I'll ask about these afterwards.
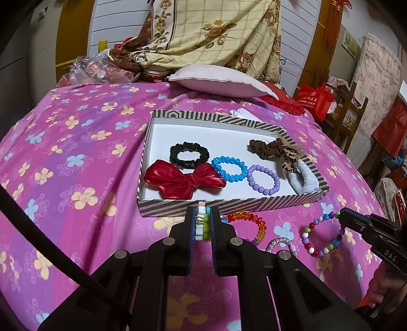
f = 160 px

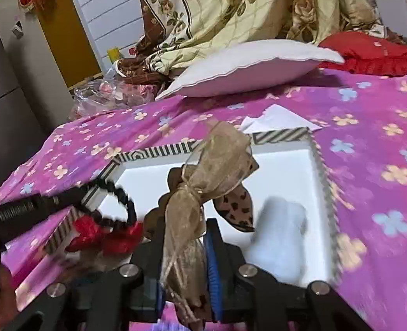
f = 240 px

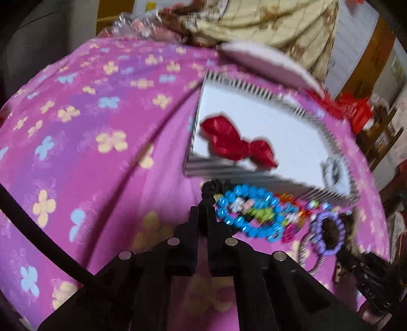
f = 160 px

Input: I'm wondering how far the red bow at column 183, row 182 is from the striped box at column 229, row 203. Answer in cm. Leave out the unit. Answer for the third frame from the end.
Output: 6.4
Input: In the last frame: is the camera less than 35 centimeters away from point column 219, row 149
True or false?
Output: True.
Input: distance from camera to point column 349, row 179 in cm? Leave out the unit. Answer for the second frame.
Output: 25.8
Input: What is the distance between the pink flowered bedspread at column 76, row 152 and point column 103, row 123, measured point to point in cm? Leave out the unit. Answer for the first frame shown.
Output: 10.8
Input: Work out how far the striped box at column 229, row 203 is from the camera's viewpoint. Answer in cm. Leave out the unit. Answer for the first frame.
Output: 18.1
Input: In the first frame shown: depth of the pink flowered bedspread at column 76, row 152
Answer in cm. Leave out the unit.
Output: 22.3
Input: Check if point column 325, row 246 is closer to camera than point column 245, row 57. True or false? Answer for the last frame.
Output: True.
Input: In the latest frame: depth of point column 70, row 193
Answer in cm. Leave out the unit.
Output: 11.7
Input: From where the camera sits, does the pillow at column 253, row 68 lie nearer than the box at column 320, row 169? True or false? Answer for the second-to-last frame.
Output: False.
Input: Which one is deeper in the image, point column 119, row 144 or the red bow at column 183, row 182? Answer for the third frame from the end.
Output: point column 119, row 144
